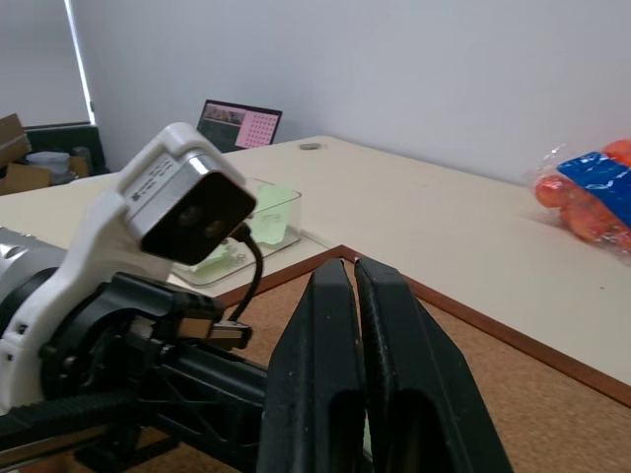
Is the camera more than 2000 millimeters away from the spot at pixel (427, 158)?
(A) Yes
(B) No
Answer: B
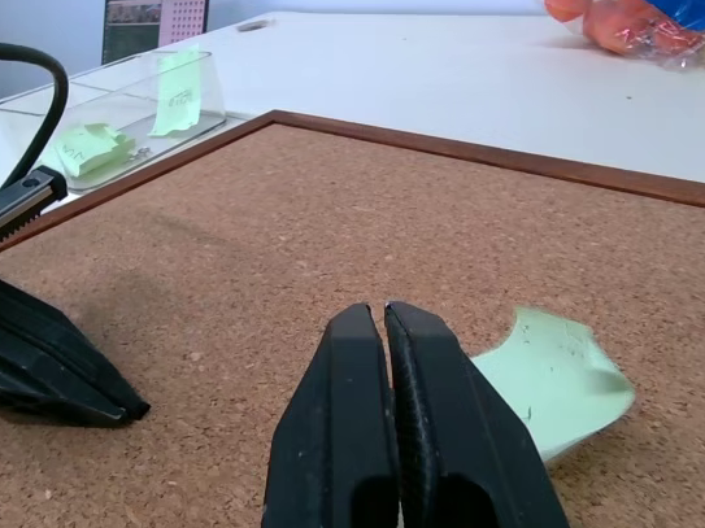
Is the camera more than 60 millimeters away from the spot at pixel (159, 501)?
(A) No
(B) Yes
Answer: B
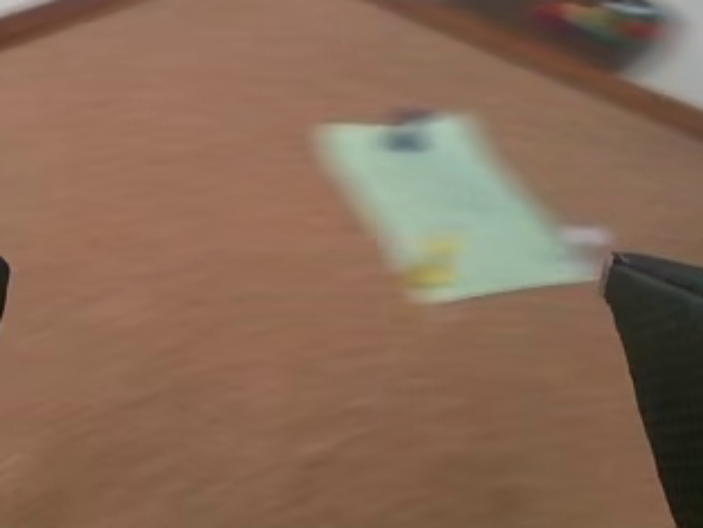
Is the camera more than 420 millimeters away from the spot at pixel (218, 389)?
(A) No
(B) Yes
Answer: A
